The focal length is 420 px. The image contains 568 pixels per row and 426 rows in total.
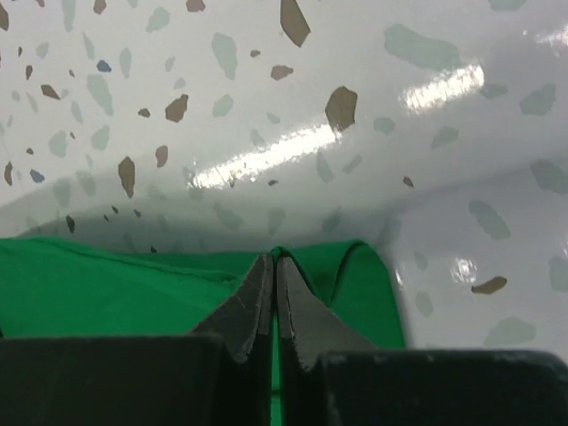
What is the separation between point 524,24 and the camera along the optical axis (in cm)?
14.4

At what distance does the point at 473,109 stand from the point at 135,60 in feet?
0.564

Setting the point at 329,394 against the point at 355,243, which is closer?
the point at 329,394

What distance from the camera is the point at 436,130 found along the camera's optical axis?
166 millimetres

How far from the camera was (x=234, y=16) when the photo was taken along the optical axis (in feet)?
0.633

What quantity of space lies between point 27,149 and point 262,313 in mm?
273

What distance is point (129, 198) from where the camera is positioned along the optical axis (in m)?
0.256

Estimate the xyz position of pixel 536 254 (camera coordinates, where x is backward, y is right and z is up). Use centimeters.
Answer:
(-16.2, 9.7, -1.6)

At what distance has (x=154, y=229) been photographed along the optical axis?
0.831ft

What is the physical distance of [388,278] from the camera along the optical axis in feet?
0.628

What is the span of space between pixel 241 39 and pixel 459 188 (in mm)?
117

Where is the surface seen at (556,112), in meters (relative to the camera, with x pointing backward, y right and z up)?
(-0.147, 0.095, 0.035)

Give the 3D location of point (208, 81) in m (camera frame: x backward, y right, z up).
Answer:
(-0.209, -0.038, 0.065)

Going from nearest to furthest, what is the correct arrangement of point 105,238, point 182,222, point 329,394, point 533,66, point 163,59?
point 329,394 < point 533,66 < point 163,59 < point 182,222 < point 105,238

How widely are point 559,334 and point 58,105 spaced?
29.5 centimetres

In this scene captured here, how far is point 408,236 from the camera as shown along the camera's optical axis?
18.3 centimetres

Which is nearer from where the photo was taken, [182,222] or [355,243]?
[355,243]

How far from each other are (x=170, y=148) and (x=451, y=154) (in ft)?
0.474

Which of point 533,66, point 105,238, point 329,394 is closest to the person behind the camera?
point 329,394

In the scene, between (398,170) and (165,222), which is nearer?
(398,170)

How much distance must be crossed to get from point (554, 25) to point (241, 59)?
12.5cm

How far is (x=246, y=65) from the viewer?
19.7 centimetres

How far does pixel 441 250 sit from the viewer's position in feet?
0.584
